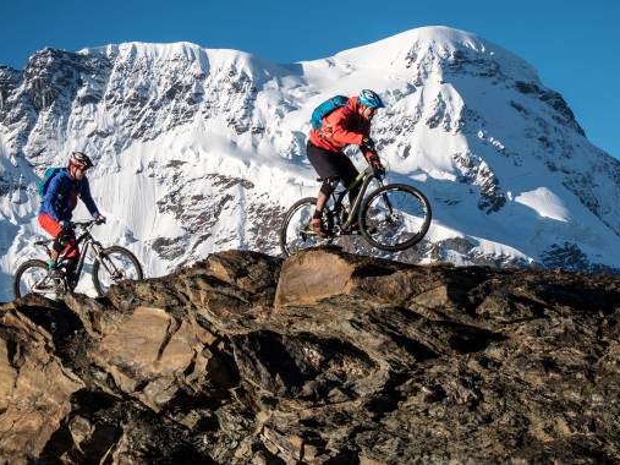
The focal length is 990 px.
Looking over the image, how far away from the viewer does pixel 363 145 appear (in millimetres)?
20018

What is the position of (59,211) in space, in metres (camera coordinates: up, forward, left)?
(0.50, 23.78, 5.90)

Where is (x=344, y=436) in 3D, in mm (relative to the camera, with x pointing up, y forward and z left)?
(-3354, 16368, -565)

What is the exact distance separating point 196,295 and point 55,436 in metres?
3.75

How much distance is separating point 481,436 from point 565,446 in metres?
1.40

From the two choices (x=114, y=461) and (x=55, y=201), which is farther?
(x=55, y=201)

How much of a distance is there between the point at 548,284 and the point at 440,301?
2029mm

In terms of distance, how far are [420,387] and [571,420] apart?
2.62 metres

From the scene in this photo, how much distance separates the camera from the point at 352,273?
18.8 m

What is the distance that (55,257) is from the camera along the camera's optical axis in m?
23.7

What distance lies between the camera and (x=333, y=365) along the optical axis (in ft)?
56.6

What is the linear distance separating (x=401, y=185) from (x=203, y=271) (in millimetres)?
4635

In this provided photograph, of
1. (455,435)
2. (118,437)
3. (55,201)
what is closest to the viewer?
(455,435)

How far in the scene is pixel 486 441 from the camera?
15.4 m

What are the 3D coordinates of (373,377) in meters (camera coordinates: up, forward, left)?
(-2.46, 16.81, -1.08)

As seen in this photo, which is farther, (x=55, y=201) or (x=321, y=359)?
(x=55, y=201)

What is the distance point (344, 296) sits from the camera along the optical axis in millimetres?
18617

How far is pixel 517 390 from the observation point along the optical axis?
15793 mm

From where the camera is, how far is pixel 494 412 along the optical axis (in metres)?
15.7

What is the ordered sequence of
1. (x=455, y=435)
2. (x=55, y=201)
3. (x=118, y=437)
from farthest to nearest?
(x=55, y=201), (x=118, y=437), (x=455, y=435)

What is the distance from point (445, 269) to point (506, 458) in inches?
195

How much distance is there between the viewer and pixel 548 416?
49.9 ft

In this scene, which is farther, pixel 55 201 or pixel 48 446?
pixel 55 201
